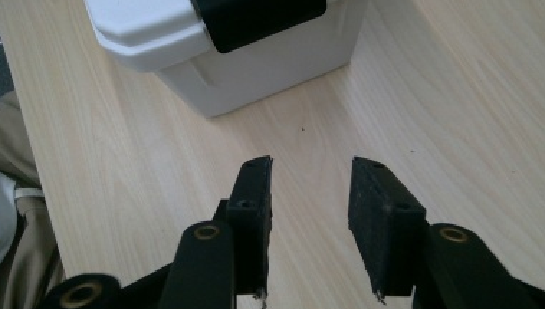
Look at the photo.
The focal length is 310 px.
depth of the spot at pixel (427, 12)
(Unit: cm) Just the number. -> 30.6
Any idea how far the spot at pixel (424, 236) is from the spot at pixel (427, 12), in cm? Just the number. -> 30.9
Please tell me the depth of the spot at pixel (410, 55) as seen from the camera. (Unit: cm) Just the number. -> 29.8
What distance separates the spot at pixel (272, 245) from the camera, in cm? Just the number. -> 26.9
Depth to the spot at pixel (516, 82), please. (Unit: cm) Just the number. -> 28.3
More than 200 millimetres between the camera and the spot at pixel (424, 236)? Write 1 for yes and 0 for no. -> 0
